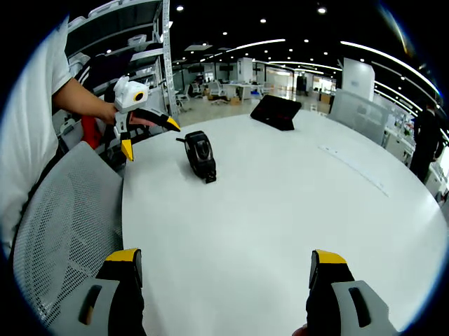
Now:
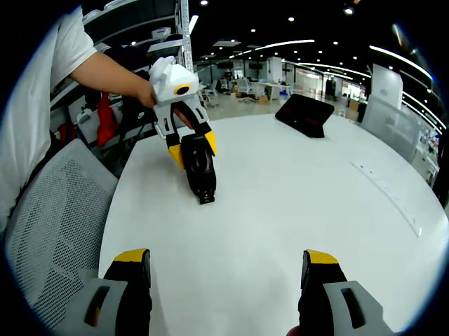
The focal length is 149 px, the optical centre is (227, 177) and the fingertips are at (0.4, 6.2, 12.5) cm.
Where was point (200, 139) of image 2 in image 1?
[202, 135]
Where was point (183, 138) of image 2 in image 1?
[187, 135]
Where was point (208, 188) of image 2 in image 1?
[210, 171]
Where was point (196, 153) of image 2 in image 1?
[202, 144]
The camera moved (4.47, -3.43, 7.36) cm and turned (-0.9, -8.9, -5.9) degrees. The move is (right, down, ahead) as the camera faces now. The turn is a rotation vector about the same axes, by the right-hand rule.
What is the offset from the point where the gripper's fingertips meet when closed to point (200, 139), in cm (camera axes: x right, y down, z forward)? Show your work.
Same point in image 1: (202, 135)
Lens distortion: small
With the camera's turn undone = (202, 135) rotated by (0.9, 8.9, 5.9) degrees = (230, 132)
Shift in x = 230 - 200 = 30 px
Pixels from centre = 230 - 227 = 3 px
Depth = (focal length * move right - pixels from centre * move ahead) / shift = (149 * 4.47 - 3 * 7.36) / 30 = (666.03 - 22.08) / 30 = 643.95 / 30 = 21.5 cm
Right of the camera ≈ -4.0 cm
Down from the camera ≈ -5.7 cm
Offset = (right, down, depth) - fingertips = (-4.0, -5.7, 21.5) - (0.4, 6.2, 12.5) = (-4.4, -11.9, 9.0) cm
If I closed now, would that point be between the fingertips? no
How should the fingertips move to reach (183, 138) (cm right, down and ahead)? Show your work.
Same point in image 1: (187, 135)
Lens distortion: small
With the camera's turn undone = (187, 135) rotated by (0.9, 8.9, 5.9) degrees = (215, 131)
Shift in x = 215 - 183 = 32 px
Pixels from centre = 215 - 227 = -12 px
Depth = (focal length * move right - pixels from centre * move ahead) / shift = (149 * 4.47 - (-12) * 7.36) / 32 = (666.03 - (-88.32)) / 32 = 754.35 / 32 = 23.6 cm
Right of the camera ≈ -7.3 cm
Down from the camera ≈ -6.7 cm
Offset = (right, down, depth) - fingertips = (-7.3, -6.7, 23.6) - (0.4, 6.2, 12.5) = (-7.7, -12.9, 11.1) cm
If I closed now, would that point be between the fingertips? no
